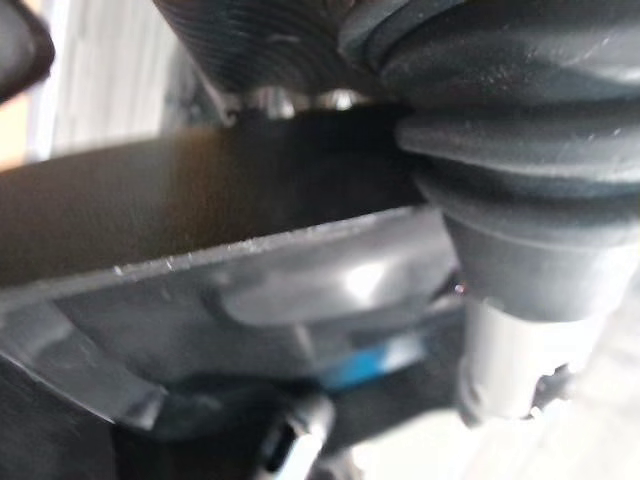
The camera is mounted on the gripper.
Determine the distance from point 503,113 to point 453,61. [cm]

1.5 cm

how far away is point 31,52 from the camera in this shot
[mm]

118 mm

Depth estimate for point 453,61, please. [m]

0.064 m

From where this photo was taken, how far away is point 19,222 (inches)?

3.3 in

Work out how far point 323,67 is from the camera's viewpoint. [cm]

7.9 cm

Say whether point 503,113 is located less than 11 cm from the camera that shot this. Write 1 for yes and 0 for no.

1

